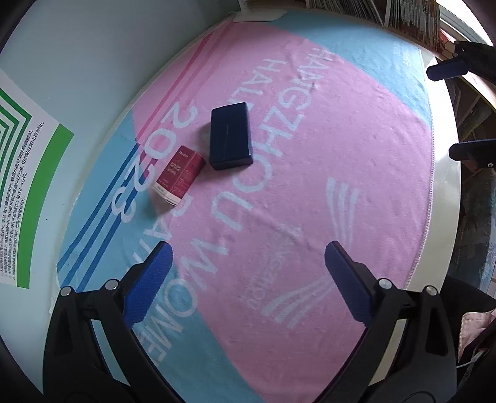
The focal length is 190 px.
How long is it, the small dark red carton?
about 6.6 centimetres

